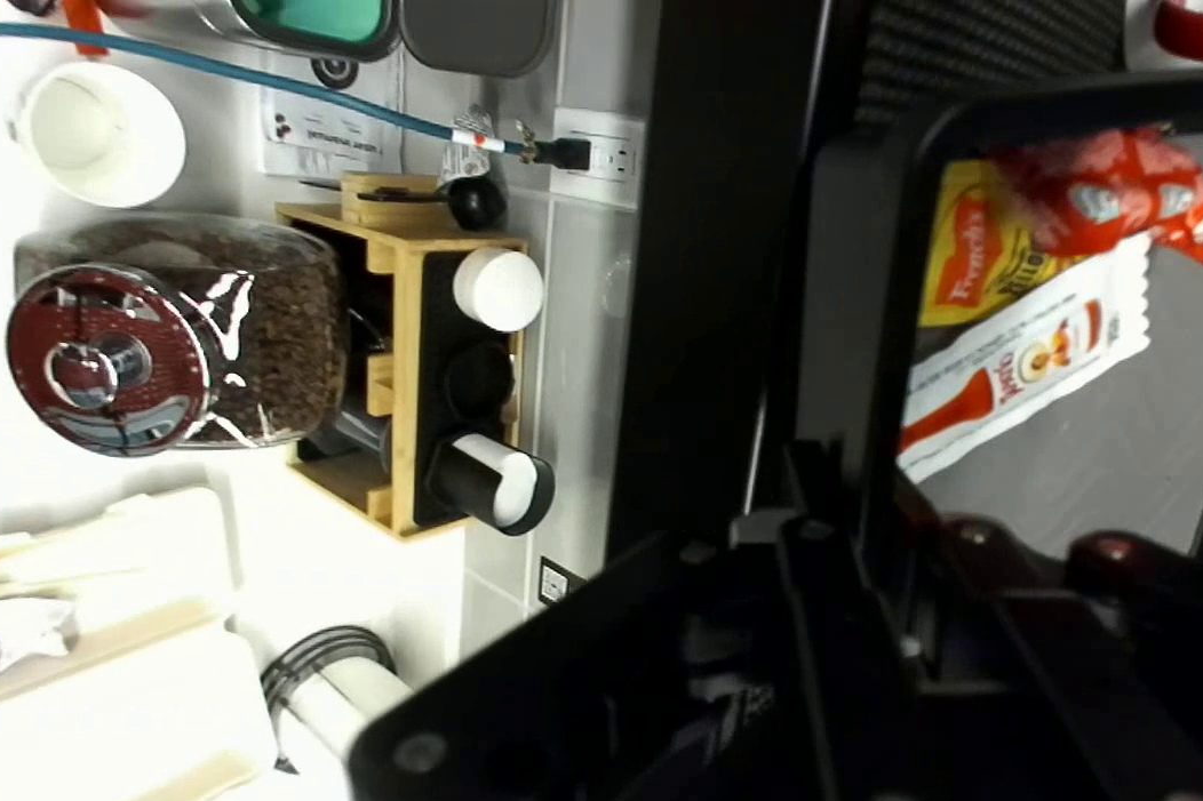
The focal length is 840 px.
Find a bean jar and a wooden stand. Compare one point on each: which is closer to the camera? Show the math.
Bean jar: at (178, 321), depth ~ 52.6 cm
Wooden stand: at (401, 230), depth ~ 65.2 cm
Compare the depths: 52.6 < 65.2
Closer: bean jar
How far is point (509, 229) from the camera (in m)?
0.740
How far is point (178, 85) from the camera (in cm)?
62.7
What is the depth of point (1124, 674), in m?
0.090
